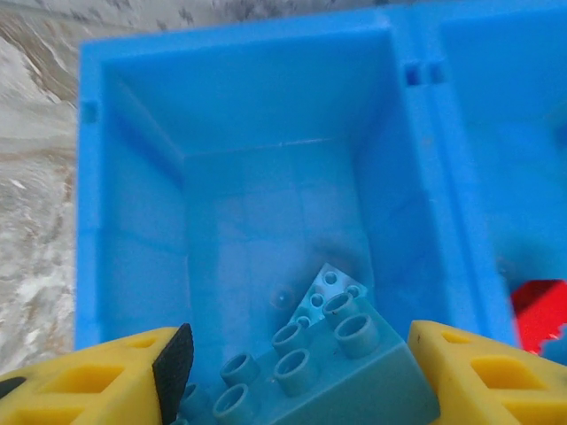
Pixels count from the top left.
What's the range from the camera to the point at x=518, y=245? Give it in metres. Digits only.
0.240
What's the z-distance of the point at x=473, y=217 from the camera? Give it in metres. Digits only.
0.135
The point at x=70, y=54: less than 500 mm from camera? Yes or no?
Yes
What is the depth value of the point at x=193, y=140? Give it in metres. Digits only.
0.233
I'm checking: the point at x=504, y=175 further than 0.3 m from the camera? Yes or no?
No
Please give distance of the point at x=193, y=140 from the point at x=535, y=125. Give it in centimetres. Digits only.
24.7
